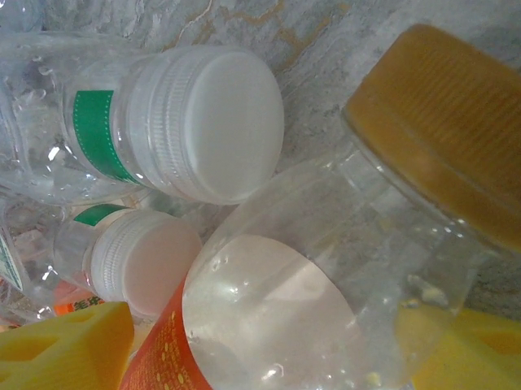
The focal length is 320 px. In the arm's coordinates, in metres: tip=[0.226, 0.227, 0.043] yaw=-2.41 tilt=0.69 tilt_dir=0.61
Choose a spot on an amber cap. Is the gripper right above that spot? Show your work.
Amber cap: pixel (466, 145)
Spot straight below the gripper: (265, 315)
Error right in the picture ≈ 0.039 m
Error up in the picture ≈ 0.051 m
Picture right, in the arm's axes = (cos(yaw), sin(yaw)) = (cos(-2.41), sin(-2.41)) = (-0.744, -0.668)
Picture up, in the arm's axes = (-sin(yaw), cos(yaw)) = (0.668, -0.744)
Move = error right × picture right + error up × picture up = 0.039 × (-0.744, -0.668) + 0.051 × (0.668, -0.744) = (0.005, -0.064) m
New position = tip + move = (0.226, 0.227) + (0.005, -0.064) = (0.231, 0.163) m
Length of the move = √(0.005² + (-0.064)²) = 0.064 m
Lined up (within 0.02 m)? 0.064 ≥ 0.02, so no
